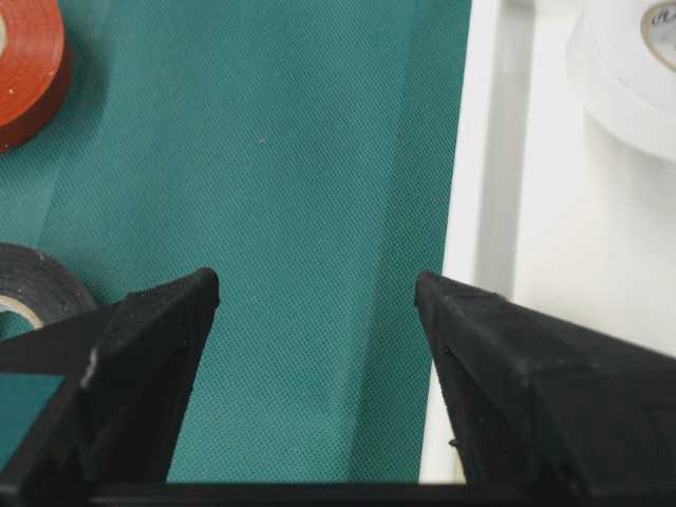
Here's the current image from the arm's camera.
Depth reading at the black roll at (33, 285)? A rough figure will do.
22 centimeters
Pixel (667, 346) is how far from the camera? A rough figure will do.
27 centimeters
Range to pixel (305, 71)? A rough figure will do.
27 centimeters
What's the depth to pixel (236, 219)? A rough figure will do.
25 centimeters
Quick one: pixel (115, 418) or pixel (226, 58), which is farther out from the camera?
Pixel (226, 58)
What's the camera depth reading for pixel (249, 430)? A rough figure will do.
23 centimeters
